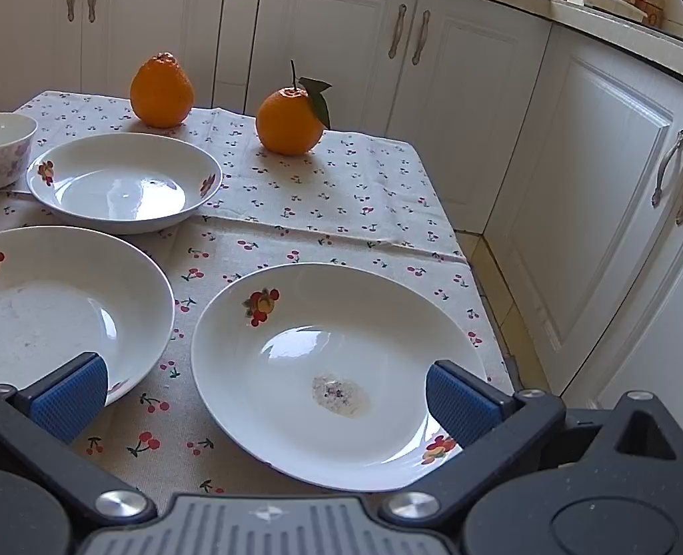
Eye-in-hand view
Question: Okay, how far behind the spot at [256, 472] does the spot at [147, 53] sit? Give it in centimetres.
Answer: about 85.5 cm

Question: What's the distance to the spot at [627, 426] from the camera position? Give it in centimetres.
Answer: about 7.8 cm

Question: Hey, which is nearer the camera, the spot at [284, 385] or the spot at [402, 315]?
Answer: the spot at [284, 385]

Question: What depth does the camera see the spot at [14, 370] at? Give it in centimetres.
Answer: about 24.6 cm

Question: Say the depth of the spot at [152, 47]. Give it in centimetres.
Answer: about 109.6 cm

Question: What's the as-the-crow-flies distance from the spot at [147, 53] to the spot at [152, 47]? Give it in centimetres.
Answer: about 2.2 cm

